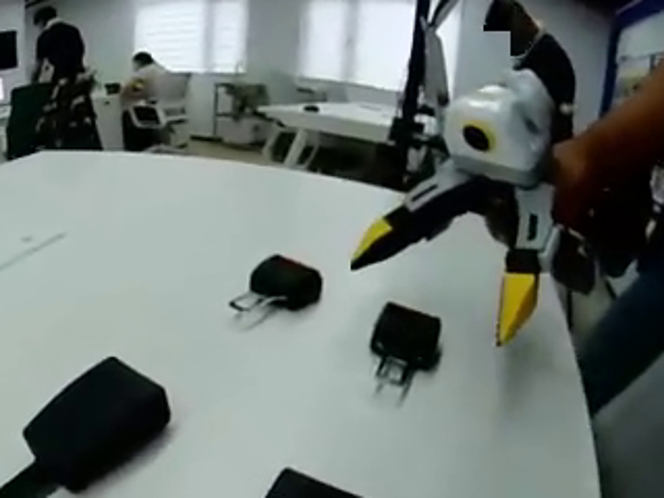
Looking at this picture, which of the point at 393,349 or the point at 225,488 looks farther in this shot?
the point at 393,349

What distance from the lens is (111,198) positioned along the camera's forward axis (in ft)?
1.97

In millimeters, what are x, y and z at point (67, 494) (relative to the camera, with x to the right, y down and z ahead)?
(-130, 118, 163)

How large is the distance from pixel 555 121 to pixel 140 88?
397.4 centimetres

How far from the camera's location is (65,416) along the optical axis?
0.18 metres

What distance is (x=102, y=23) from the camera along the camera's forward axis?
4056 millimetres

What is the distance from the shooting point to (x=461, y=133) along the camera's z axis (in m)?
0.32

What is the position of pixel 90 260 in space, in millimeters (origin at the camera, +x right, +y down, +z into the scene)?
(-245, 3, 404)

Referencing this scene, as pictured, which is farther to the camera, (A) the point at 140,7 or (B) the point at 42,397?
(A) the point at 140,7

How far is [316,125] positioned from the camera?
1973 mm

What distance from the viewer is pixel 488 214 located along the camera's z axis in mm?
364

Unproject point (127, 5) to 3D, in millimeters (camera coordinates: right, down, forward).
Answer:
(-1971, -2826, 3938)

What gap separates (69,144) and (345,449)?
9.409 ft

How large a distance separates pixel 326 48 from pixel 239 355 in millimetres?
3941

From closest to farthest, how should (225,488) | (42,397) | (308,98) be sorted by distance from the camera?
1. (225,488)
2. (42,397)
3. (308,98)

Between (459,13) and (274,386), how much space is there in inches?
152.89

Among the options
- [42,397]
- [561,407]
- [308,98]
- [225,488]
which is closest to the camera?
[225,488]

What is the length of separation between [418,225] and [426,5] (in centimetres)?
77.3

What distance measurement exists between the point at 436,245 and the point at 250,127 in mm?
3905

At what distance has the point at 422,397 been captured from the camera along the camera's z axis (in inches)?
11.03

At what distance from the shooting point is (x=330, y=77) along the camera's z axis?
12.479ft

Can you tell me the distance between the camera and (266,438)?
226 millimetres

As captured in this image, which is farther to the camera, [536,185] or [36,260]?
[36,260]
